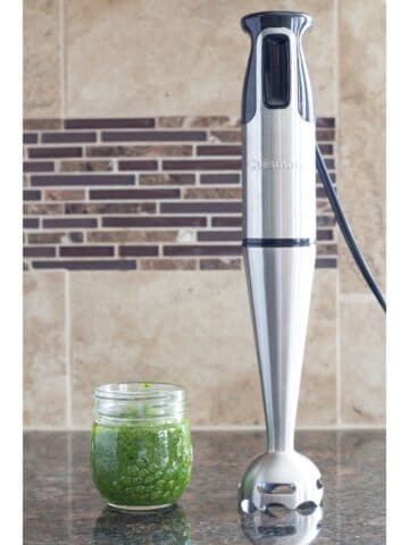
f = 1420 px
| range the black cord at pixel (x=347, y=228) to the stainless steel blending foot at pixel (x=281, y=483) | 220mm |
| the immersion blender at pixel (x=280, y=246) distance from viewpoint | 1099mm |
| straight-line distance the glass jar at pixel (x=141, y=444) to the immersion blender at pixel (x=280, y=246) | 191mm |
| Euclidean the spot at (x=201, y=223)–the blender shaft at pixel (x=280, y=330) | 478mm |
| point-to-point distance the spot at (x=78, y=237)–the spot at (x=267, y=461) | 523mm |
